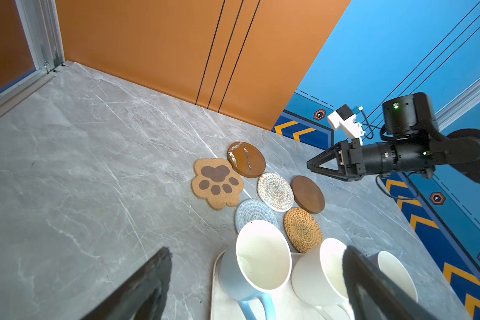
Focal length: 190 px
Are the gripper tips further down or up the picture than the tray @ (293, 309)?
up
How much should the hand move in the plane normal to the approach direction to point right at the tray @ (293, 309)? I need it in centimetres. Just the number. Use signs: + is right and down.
(+6.2, +27.8)
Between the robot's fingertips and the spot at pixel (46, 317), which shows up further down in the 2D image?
the spot at pixel (46, 317)
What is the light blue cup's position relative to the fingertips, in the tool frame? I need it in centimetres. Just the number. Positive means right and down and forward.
(+0.0, +20.2, +13.6)
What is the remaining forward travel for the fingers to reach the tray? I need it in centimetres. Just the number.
10.8
